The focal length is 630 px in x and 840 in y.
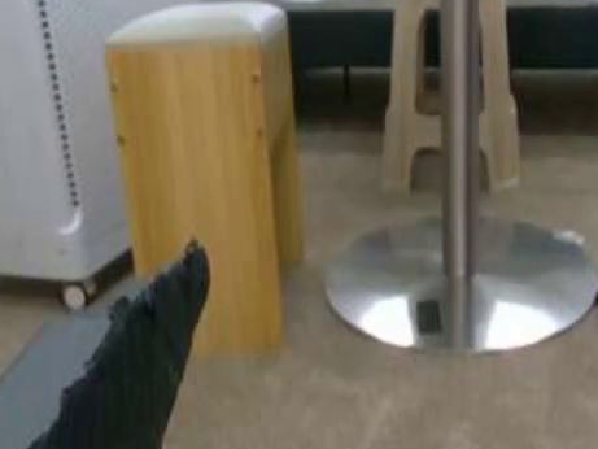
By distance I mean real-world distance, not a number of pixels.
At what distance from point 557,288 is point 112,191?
914 millimetres

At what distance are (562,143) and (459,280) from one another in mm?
998

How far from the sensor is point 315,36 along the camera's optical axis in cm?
232.7

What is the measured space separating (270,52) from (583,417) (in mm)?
656

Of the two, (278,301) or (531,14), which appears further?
(531,14)

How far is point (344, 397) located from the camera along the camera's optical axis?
970 mm

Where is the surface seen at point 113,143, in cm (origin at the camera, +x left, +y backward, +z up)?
(36.8, -138.0, 12.2)

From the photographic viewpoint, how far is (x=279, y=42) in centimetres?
114.3

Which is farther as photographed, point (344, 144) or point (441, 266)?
point (344, 144)

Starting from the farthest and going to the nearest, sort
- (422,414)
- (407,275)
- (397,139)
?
1. (397,139)
2. (407,275)
3. (422,414)

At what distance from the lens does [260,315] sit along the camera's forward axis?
1095 millimetres

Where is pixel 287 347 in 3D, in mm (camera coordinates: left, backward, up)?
(16, -1117, -162)

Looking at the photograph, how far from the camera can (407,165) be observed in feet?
5.71

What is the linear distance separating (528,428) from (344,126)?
1661mm

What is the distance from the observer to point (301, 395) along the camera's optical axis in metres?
0.99

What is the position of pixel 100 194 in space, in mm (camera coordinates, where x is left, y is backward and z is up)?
(387, -1356, 44)

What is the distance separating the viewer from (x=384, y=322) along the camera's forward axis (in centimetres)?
111.2

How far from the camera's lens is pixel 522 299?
3.679 ft

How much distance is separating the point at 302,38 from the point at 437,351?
1484 millimetres

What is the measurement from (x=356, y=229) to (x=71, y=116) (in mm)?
641

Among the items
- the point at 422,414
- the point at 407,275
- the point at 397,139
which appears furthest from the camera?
the point at 397,139

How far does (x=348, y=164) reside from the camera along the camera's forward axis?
2.00 metres

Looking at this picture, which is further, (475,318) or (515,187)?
(515,187)
